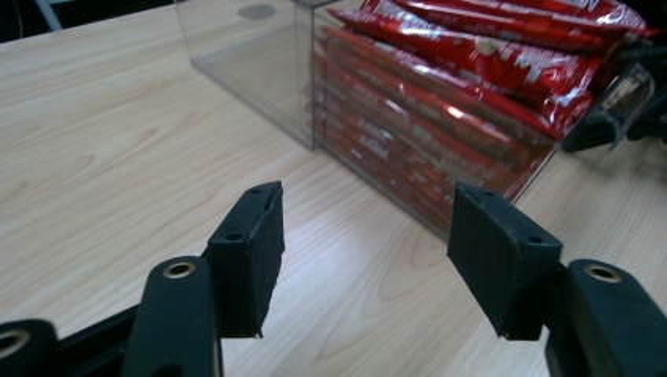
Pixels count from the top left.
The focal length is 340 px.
what is distance of point x=593, y=173 to the camera Answer: Point x=593, y=173 sits 267 millimeters from the camera.
From where this photo was taken, how far away is point x=63, y=159? Answer: The distance from the camera to point x=63, y=159 is 249 millimeters.
quick q: point x=406, y=329 under 430 millimeters from the cam? Write 1 for yes and 0 for no. Answer: 1
depth from camera for point x=378, y=33 Answer: In camera coordinates, point x=378, y=33 has a depth of 196 millimeters.
does point x=246, y=275 sit closer to the lens than point x=129, y=137 does
Write 1 for yes and 0 for no. Answer: 1
how far away is point x=3, y=179 from the camera in this shot Answer: From where the picture was taken, point x=3, y=179 is about 234 millimeters away.
Let me check the distance from point x=129, y=137 to point x=406, y=329. Answer: The 3D distance between point x=129, y=137 and point x=406, y=329 comes to 248 millimeters.
Work out how far point x=378, y=33 is from point x=63, y=159. Answer: The direct distance between point x=378, y=33 and point x=63, y=159 works out to 240 millimeters.
